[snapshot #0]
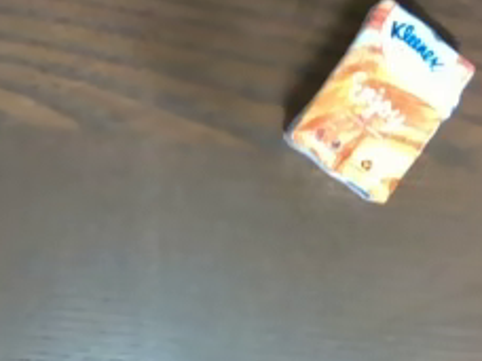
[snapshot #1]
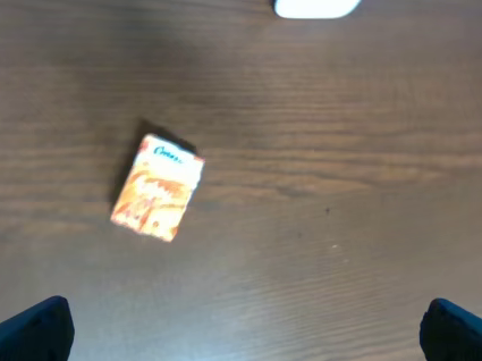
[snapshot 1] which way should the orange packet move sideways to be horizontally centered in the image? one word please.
Right

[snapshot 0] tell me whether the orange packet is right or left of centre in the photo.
Right

